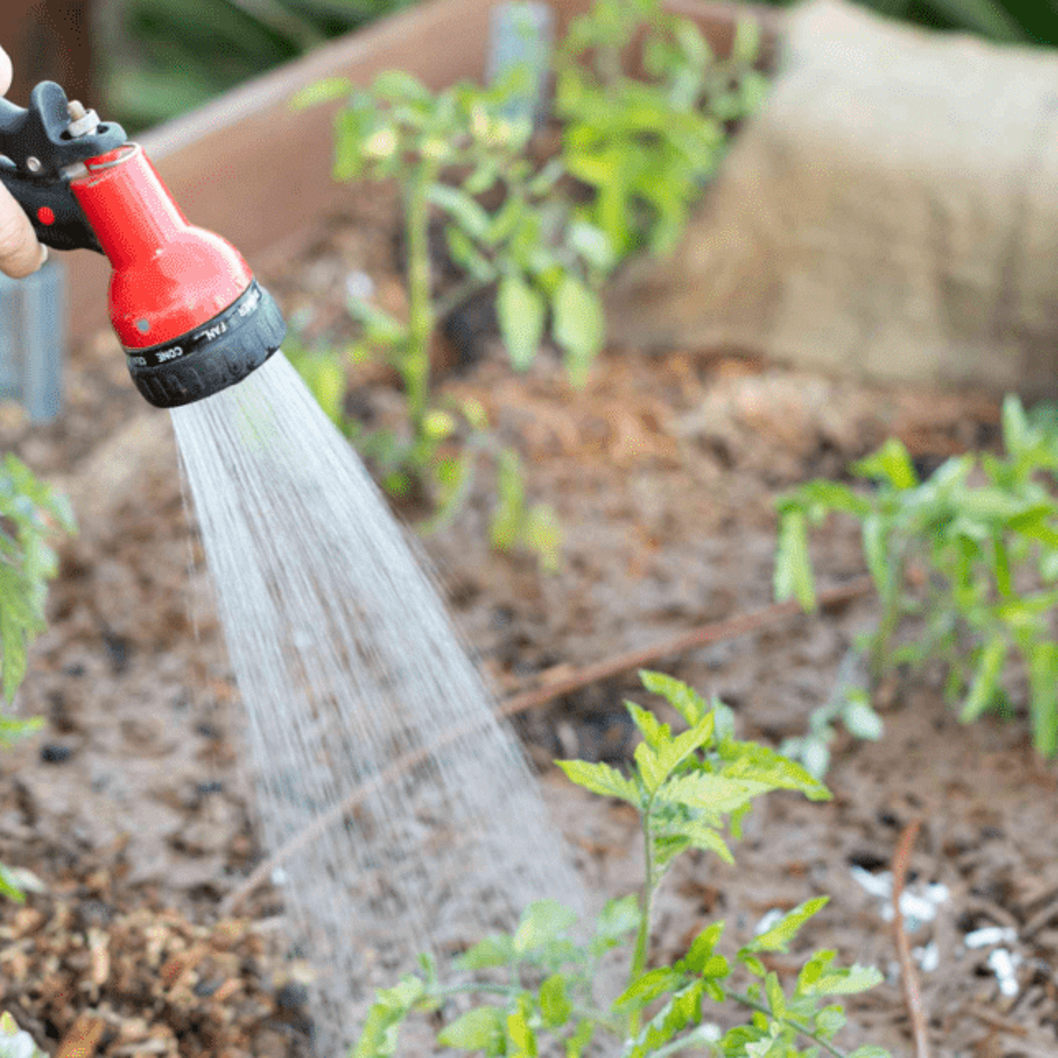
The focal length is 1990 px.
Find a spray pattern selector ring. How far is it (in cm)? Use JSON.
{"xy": [209, 352], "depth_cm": 70.1}
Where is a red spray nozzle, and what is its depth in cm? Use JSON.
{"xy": [175, 285], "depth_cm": 70.3}
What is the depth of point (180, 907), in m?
0.87
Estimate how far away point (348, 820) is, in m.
0.93
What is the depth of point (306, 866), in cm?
90.2
